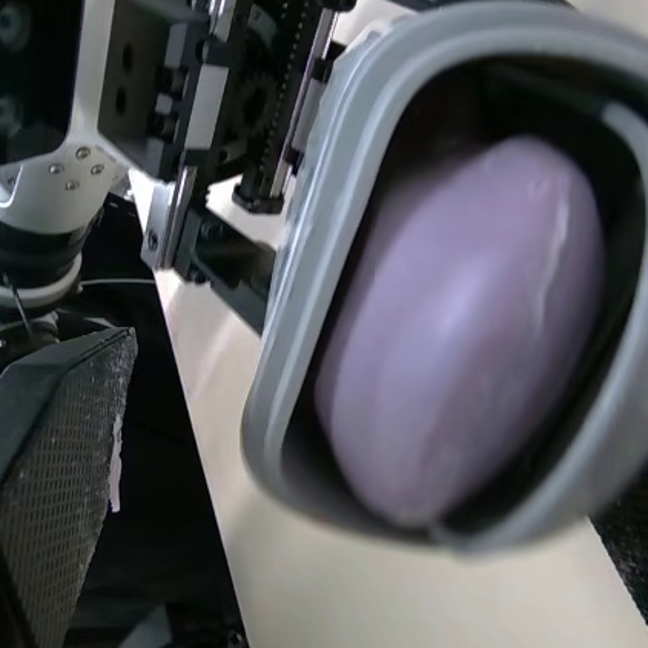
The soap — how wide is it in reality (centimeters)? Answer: approx. 2.2 centimeters
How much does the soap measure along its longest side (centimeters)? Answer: approx. 4.0 centimeters
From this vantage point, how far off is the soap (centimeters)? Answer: approx. 5.4 centimeters
